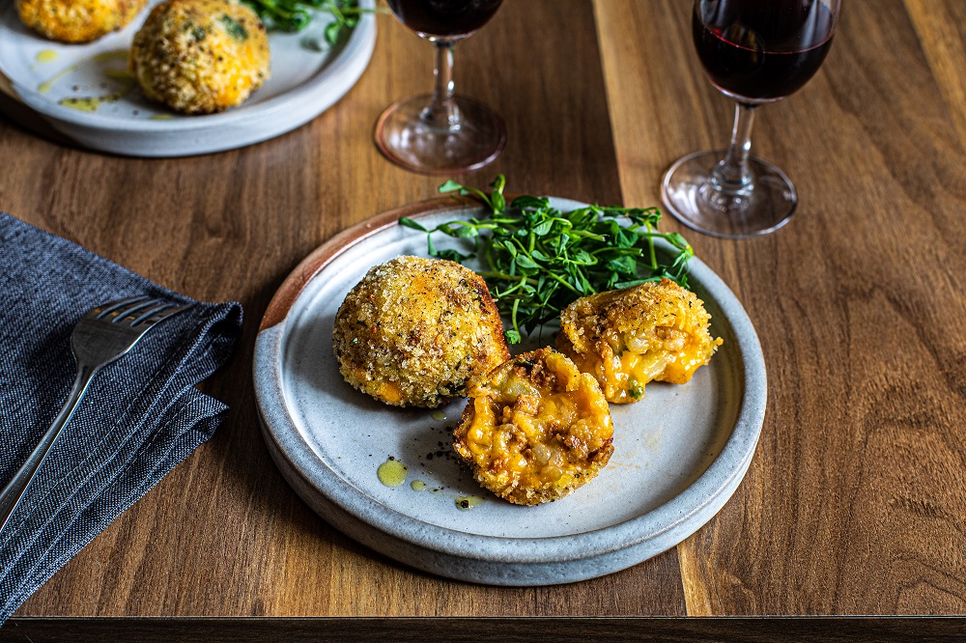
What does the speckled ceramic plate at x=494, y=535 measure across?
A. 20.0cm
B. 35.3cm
A. 20.0cm
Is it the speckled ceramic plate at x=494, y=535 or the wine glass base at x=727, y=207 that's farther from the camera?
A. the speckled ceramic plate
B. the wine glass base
B. the wine glass base
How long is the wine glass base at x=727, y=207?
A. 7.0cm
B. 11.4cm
A. 7.0cm
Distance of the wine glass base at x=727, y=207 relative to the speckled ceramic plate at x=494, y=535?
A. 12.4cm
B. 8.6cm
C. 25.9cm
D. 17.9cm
C. 25.9cm
